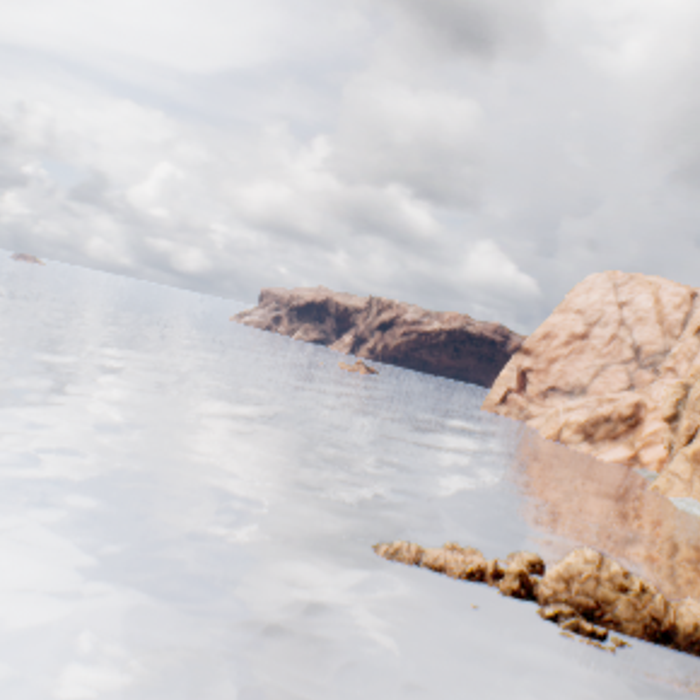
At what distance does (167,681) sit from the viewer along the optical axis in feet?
77.8

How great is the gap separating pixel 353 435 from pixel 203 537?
122ft

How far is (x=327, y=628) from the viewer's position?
97.3ft

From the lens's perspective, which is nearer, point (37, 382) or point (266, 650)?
point (266, 650)

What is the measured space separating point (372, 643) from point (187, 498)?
15184 millimetres

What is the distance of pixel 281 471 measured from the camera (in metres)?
51.8

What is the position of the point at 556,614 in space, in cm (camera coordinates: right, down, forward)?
(877, 1057, 3560)

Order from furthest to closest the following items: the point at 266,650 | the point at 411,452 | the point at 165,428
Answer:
the point at 411,452, the point at 165,428, the point at 266,650

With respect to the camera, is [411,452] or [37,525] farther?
[411,452]

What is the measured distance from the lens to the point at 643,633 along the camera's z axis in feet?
118

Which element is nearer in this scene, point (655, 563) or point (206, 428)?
point (655, 563)

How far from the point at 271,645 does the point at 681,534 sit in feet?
143

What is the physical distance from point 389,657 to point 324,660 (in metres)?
2.51

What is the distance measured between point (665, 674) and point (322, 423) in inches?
1792

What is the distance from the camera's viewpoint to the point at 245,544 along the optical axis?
1433 inches

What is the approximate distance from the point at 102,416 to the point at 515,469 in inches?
1479

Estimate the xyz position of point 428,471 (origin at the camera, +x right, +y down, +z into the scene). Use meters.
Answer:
(6.19, 8.66, 63.36)

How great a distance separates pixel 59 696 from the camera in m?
21.8

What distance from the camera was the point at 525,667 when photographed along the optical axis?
3031cm

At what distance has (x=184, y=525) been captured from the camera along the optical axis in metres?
37.1

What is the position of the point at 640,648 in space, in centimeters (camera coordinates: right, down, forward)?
(1207, 1172, 3507)

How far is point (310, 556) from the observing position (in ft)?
121

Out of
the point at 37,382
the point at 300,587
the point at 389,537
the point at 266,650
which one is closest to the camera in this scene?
the point at 266,650
